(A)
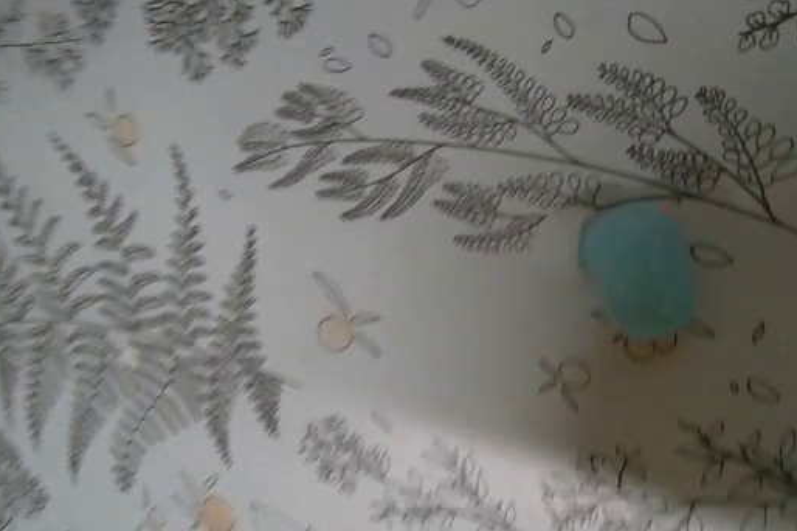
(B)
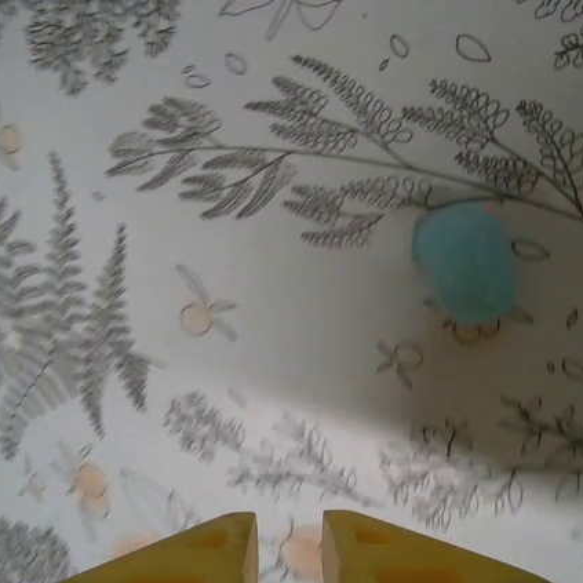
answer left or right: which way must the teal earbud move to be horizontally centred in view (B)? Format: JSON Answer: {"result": "left"}
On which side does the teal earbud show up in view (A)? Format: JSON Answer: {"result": "right"}
